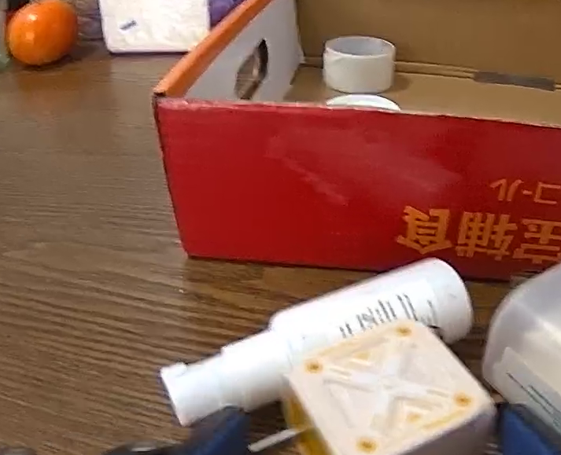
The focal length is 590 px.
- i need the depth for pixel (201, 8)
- Pixel (201, 8) appears at a camera distance of 43.6 cm.
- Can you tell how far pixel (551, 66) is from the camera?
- The depth of pixel (551, 66) is 37.1 cm.
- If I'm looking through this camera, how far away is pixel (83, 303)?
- Relative to the camera, pixel (83, 303) sits at a depth of 22.3 cm.
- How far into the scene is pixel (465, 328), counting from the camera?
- From the viewpoint of this photo, pixel (465, 328) is 17.9 cm away.
